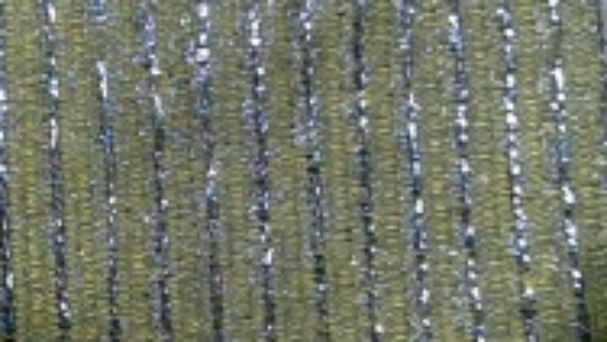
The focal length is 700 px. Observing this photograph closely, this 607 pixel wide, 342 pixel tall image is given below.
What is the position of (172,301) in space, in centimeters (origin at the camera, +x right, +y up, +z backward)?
(-1.5, -1.5, -7.8)

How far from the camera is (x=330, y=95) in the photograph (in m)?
0.08

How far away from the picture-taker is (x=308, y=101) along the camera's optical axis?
3.23 inches

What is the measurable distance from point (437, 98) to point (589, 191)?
0.02m

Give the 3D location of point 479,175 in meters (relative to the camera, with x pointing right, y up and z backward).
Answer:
(0.020, -0.001, -0.083)

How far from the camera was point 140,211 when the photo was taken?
7.9cm

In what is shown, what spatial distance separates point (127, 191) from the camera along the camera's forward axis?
3.09 inches

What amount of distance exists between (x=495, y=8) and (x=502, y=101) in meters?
0.01

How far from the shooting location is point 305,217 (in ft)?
0.27

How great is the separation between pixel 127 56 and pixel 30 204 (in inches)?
0.80

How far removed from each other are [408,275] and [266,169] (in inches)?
0.79

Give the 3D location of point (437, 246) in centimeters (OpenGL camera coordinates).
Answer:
(1.5, -0.9, -8.2)

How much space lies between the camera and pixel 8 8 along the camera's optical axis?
7.8 cm

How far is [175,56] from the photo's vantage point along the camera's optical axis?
80 mm

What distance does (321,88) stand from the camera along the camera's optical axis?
0.08 m

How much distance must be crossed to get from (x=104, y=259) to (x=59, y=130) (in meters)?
0.02

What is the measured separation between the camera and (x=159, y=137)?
80mm
